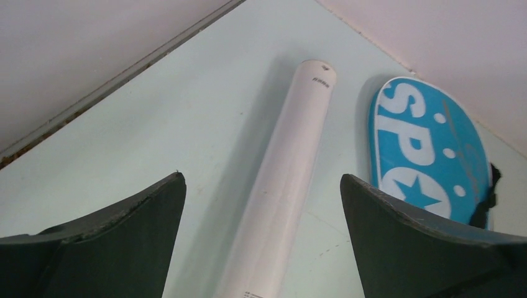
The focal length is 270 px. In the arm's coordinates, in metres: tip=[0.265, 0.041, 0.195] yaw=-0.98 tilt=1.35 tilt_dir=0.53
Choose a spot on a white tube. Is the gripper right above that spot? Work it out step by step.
White tube: at (264, 240)
Going straight down, the gripper lands at: (217, 234)
Offset right in the picture ≈ 0.039 m
Offset up in the picture ≈ -0.013 m
Picture right, in the arm's axes = (cos(yaw), sin(yaw)) = (cos(-0.98), sin(-0.98)) = (0.557, -0.830)
Picture up, in the arm's axes = (-sin(yaw), cos(yaw)) = (0.830, 0.557)
Move = offset right × picture right + offset up × picture up = 0.039 × (0.557, -0.830) + (-0.013) × (0.830, 0.557) = (0.011, -0.040) m
New position = tip + move = (0.265, 0.041) + (0.011, -0.040) = (0.276, 0.001) m
Distance to move = √(0.011² + (-0.040)²) = 0.041 m
Lined up (within 0.02 m)? 0.041 ≥ 0.02, so no
